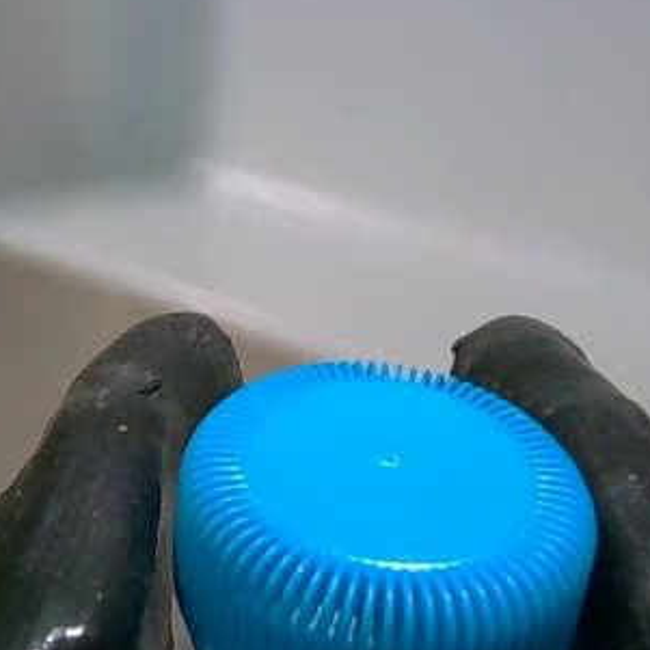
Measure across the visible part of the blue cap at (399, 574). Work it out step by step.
Physical span ~ 3.0 cm
Endpoints: (175, 537), (579, 605)
Span in the image = sqrt((579 - 175)**2 + (605 - 537)**2) = 410 px
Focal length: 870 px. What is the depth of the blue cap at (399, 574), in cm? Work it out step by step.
Depth = focal length * physical span / span in the image = 870 * 3.0 / 410 = 6.4 cm
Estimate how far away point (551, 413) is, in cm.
7.7
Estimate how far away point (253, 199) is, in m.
0.282
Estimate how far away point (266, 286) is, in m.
0.254
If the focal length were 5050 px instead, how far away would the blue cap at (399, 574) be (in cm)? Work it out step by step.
Depth = focal length * physical span / span in the image = 5050 * 3.0 / 410 = 37.0 cm
